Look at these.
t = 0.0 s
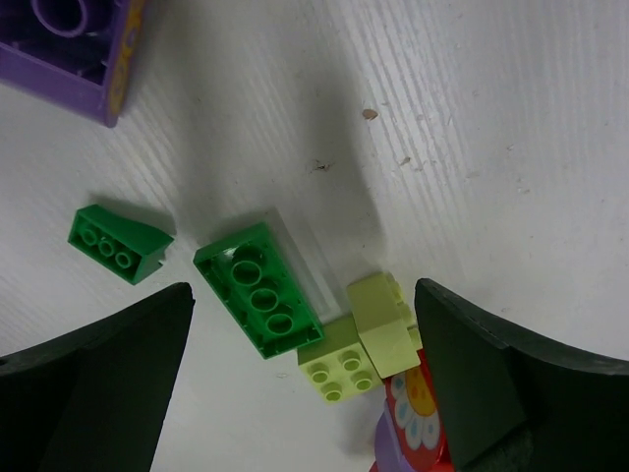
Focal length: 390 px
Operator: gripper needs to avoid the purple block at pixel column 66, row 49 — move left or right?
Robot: Right
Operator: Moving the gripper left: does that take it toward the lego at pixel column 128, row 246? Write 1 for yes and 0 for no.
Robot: 1
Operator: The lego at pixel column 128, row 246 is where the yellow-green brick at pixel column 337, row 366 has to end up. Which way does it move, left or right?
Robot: Left
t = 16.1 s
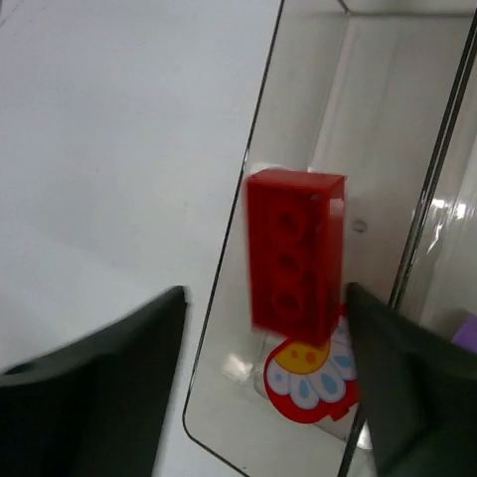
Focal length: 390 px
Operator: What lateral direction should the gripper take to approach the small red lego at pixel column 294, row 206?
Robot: Right
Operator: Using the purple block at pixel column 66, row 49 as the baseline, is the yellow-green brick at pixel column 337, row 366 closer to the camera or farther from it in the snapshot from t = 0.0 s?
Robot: Farther
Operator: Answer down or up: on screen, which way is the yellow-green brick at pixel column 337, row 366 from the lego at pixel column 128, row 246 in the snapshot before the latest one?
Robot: Down
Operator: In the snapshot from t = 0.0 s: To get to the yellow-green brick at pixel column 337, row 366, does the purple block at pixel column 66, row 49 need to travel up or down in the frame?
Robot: Down
